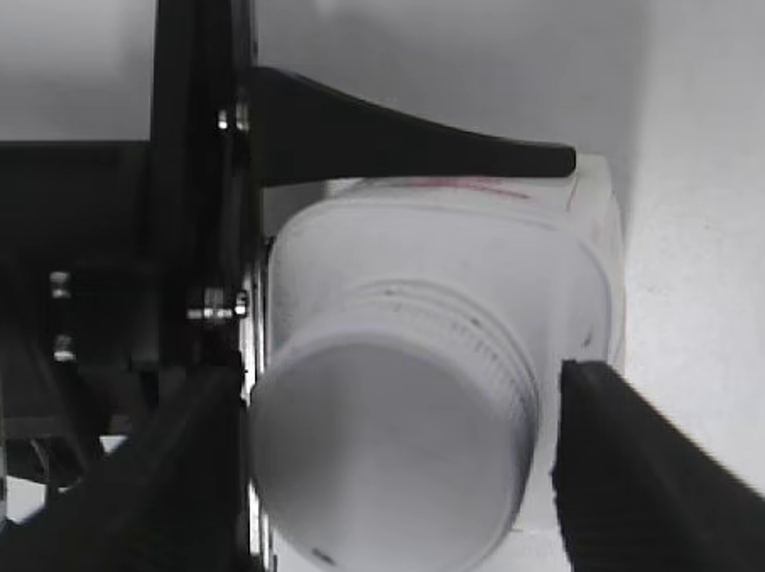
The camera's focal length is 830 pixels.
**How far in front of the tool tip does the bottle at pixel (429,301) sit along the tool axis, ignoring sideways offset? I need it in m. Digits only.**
0.006

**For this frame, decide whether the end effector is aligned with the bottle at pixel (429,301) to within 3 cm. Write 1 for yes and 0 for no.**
1

